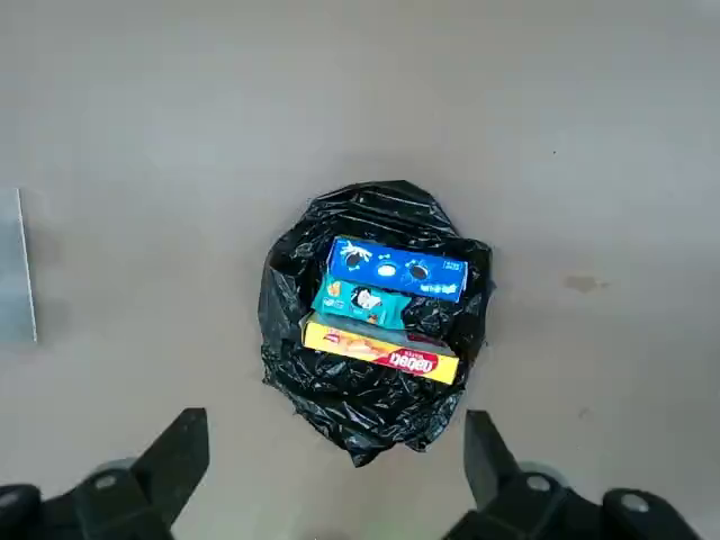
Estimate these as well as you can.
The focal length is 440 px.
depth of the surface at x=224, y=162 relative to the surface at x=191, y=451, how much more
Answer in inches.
Around 18.5 in

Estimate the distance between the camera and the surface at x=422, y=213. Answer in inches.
Around 22.7 in

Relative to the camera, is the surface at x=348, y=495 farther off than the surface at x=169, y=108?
Yes

